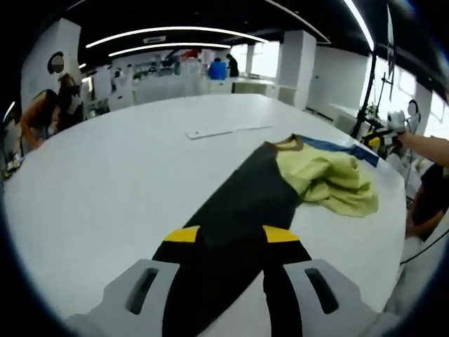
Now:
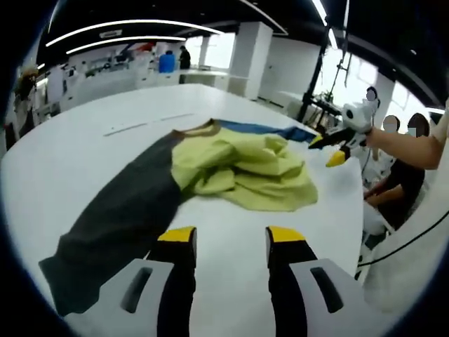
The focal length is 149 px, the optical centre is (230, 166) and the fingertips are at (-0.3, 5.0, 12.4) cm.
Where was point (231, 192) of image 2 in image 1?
[327, 200]
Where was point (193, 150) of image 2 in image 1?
[294, 164]
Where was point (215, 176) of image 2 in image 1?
[316, 187]
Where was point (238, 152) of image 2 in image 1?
[333, 169]
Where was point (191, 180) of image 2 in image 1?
[305, 189]
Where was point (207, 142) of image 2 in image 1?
[302, 157]
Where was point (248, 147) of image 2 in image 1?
[340, 166]
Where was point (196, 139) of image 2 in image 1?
[289, 153]
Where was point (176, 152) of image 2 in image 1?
[280, 164]
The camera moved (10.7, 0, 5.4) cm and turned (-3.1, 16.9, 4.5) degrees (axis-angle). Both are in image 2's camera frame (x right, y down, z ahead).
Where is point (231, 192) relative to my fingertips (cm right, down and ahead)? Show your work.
Same point in image 1: (327, 200)
Lens distortion: too large to triangulate
Estimated depth ≈ 21.5 cm
Right of the camera = (x - centre x) · depth / focal length = (231 - 230) · 21.5 / 149 = 0.1 cm
Down from the camera = (y - centre y) · depth / focal length = (192 - 166) · 21.5 / 149 = 3.8 cm
From the fingertips = (right, down, depth) - fingertips = (0.1, 3.8, 21.5) - (-0.3, 5.0, 12.4) = (0.4, -1.2, 9.1) cm
Would the fingertips close on that exact spot? no
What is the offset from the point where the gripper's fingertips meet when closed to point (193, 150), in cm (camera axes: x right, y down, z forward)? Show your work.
Same point in image 1: (294, 164)
Lens distortion: too large to triangulate
Estimated depth ≈ 25.4 cm
Right of the camera = (x - centre x) · depth / focal length = (193 - 230) · 25.4 / 149 = -6.3 cm
Down from the camera = (y - centre y) · depth / focal length = (150 - 166) · 25.4 / 149 = -2.7 cm
From the fingertips = (right, down, depth) - fingertips = (-6.3, -2.7, 25.4) - (-0.3, 5.0, 12.4) = (-6.0, -7.7, 13.0) cm
Would the fingertips close on that exact spot? no
